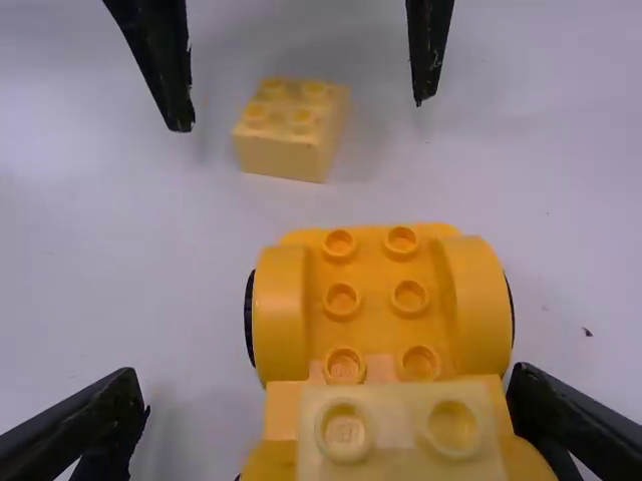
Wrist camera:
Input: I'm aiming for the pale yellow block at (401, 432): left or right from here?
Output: Pretty sure it's right.
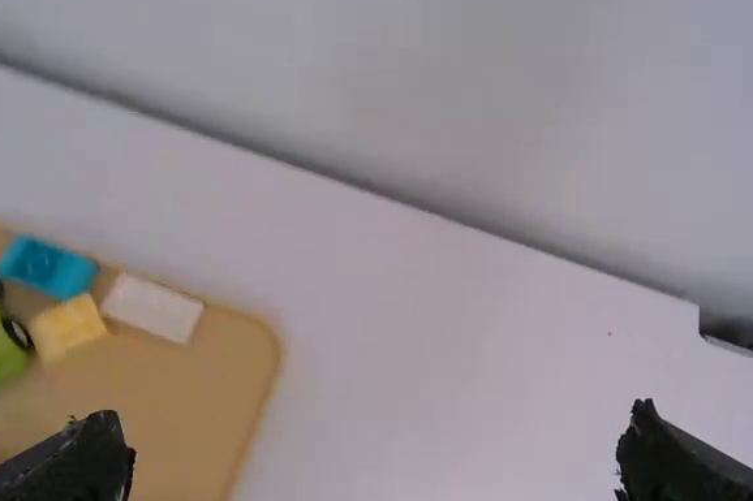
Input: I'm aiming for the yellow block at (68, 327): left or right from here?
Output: Pretty sure it's left.
